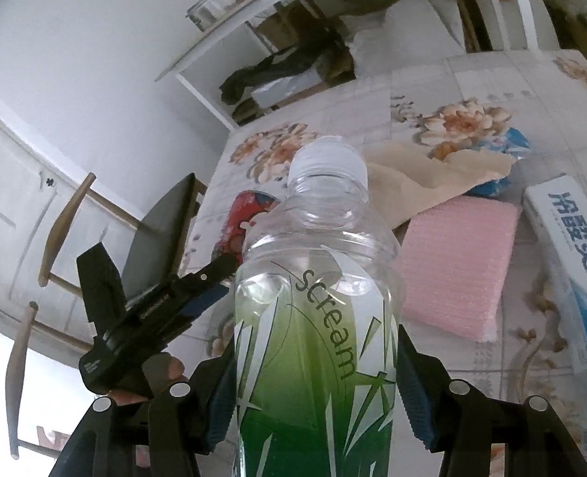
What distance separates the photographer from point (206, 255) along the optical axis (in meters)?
0.413

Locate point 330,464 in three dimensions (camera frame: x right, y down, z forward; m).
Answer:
(0.009, 0.068, 0.066)

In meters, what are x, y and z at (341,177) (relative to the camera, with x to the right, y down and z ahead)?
(0.020, -0.027, 0.121)

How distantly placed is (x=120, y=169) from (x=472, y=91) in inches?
58.61

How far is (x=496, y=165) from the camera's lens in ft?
0.636

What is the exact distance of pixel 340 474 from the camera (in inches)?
2.54

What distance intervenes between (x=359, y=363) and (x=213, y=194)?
486 mm

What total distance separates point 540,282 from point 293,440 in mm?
200

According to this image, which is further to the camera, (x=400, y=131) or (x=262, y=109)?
(x=262, y=109)

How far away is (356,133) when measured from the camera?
0.368 m

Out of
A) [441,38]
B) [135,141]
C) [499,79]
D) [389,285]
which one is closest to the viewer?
[389,285]

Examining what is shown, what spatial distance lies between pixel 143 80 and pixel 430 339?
1743 mm

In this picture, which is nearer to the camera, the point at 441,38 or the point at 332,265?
the point at 332,265

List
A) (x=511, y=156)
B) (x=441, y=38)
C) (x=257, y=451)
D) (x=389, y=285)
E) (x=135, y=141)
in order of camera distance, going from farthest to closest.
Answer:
1. (x=135, y=141)
2. (x=441, y=38)
3. (x=511, y=156)
4. (x=389, y=285)
5. (x=257, y=451)

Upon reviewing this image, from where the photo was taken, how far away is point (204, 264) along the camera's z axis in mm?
403

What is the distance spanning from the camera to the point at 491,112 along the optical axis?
0.253 meters

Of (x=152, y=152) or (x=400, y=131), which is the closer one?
(x=400, y=131)

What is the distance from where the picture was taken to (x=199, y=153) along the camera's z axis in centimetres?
162.1

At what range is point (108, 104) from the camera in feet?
3.723

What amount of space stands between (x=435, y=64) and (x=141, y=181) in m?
1.426

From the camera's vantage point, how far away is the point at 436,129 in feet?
0.945

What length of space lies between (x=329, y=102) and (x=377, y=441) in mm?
505

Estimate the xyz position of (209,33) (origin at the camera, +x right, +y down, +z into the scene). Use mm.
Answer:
(-273, -632, 678)
